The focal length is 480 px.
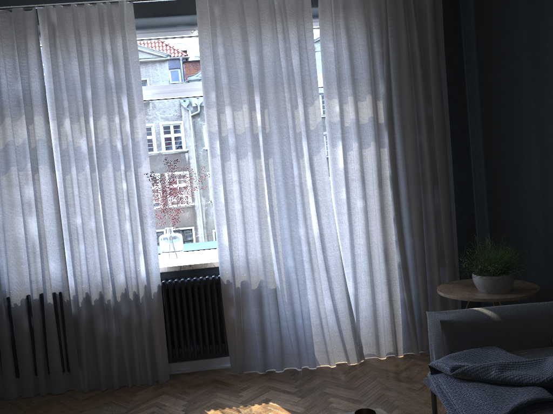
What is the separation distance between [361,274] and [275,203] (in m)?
0.83

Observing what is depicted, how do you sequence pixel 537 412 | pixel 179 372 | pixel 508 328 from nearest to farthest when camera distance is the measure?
pixel 537 412
pixel 508 328
pixel 179 372

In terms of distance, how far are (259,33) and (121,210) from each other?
1.61 metres

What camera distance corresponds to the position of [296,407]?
9.60 feet

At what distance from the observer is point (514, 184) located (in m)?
3.26

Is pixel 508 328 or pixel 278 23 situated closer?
pixel 508 328

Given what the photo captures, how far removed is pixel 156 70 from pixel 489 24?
2.51 metres

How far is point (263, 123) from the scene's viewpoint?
3475 millimetres

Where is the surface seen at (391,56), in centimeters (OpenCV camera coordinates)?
(86, -118, 357)

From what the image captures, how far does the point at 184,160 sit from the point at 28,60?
1301mm

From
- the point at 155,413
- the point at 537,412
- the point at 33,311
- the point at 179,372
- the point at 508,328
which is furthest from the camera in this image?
the point at 179,372

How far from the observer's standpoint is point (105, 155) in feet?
11.3

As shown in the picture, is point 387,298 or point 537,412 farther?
point 387,298

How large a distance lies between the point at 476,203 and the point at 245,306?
1997mm

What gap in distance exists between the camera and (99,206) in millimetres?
3422

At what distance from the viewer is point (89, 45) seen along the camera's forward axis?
11.1ft

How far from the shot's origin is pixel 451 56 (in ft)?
12.4

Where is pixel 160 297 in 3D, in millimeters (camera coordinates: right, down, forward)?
(-855, 615, 3532)

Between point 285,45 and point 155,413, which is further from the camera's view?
point 285,45

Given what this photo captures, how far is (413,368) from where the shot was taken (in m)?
3.37

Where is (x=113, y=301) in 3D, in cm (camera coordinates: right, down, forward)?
(-119, 63, 350)

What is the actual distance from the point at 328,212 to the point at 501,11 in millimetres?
1795

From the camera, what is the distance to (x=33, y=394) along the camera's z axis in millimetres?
3476
